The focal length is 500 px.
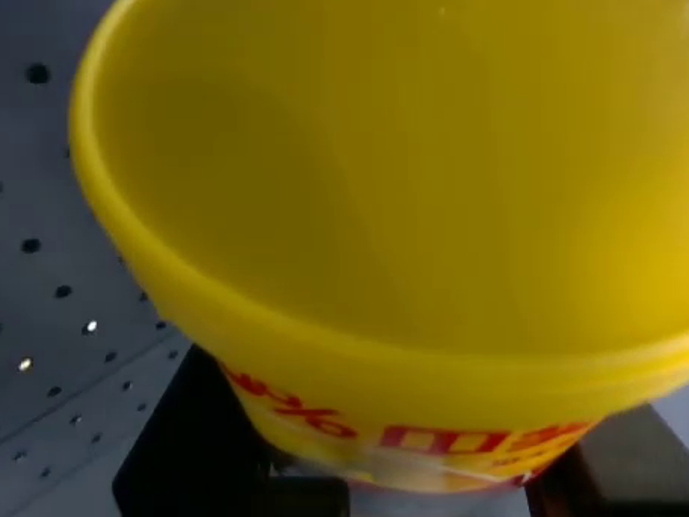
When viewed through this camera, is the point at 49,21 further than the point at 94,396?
No

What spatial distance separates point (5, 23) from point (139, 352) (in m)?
0.160

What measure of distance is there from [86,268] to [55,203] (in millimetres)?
34

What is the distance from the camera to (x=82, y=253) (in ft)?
0.673

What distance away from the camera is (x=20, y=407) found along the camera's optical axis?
8.84 inches

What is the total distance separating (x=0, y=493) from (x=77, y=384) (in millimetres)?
65

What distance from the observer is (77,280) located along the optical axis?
0.211 metres

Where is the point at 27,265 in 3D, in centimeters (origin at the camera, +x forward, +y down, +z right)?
(19.3, 0.3, -12.3)

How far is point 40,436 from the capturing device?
0.239m

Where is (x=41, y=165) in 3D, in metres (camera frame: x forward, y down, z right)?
(0.176, -0.033, -0.107)

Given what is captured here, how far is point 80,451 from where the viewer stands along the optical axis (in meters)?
0.260

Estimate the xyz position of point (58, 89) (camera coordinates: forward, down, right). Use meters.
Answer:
(0.167, -0.056, -0.095)

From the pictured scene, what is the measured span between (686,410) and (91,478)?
0.319m

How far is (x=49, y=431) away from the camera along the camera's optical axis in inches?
9.52

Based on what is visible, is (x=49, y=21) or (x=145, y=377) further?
(x=145, y=377)

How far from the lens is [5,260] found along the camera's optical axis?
186mm

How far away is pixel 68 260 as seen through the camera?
0.203 meters

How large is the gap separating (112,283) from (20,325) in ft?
0.126

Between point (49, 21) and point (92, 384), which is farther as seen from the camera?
point (92, 384)

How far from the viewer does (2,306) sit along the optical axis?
0.195m
